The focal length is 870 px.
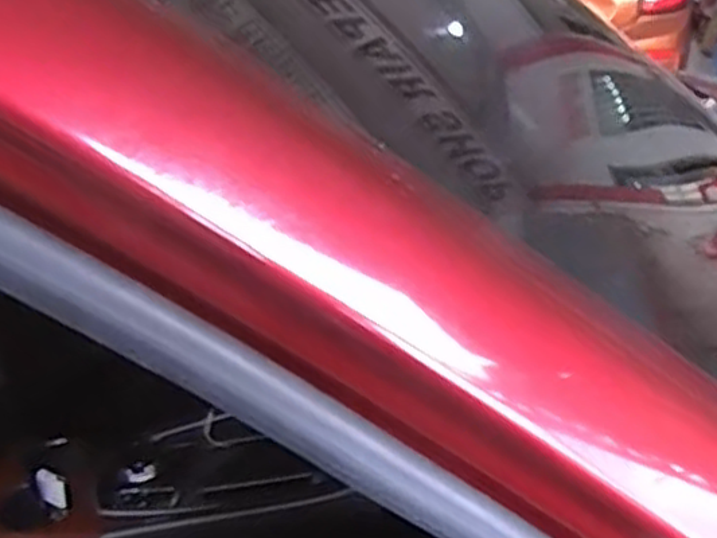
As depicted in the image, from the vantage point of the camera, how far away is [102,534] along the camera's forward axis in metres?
1.057

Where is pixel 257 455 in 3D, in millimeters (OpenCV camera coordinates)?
(-127, 246, 1138)

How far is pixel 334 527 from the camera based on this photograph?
97.9 cm

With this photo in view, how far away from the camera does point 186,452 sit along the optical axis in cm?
119.5

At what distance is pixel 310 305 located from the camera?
0.223 metres

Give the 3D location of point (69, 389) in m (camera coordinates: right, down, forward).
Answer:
(-0.445, 0.199, 1.436)

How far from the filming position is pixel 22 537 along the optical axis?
1076 mm

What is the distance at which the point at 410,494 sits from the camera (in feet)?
0.815

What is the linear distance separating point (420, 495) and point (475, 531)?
2.0 cm

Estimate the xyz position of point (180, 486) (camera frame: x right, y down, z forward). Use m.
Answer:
(-0.223, 0.283, 1.131)

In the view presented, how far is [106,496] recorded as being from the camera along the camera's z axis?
1133mm

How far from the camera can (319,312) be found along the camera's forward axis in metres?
0.225

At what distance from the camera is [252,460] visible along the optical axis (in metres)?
1.133
